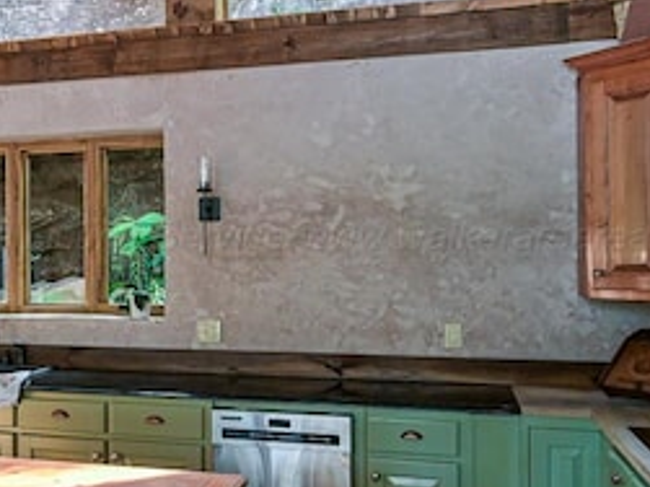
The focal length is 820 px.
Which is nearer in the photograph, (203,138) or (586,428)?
(586,428)

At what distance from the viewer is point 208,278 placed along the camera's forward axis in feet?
13.3

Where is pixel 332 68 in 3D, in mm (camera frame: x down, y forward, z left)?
(-830, 3972, -13)

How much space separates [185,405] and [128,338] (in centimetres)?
78

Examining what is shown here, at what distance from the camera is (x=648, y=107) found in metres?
3.32

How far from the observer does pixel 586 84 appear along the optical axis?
3617mm

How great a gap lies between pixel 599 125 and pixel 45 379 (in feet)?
8.58

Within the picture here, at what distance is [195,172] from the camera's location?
13.3 feet

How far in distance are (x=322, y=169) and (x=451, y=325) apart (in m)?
0.93

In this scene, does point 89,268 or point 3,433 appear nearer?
point 3,433

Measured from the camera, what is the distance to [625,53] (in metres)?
3.36

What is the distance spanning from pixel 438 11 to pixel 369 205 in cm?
93

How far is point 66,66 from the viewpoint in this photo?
413cm

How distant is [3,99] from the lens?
4.19 meters

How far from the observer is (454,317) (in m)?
3.90

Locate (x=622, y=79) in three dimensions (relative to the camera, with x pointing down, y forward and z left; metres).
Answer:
(-0.63, 3.41, -1.09)

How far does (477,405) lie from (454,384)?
1.42 ft

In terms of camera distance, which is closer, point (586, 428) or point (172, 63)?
point (586, 428)

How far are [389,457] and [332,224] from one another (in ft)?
3.74

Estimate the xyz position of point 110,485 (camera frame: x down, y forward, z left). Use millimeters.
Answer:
(586, 1914, 520)

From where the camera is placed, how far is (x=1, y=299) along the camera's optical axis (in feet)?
14.3
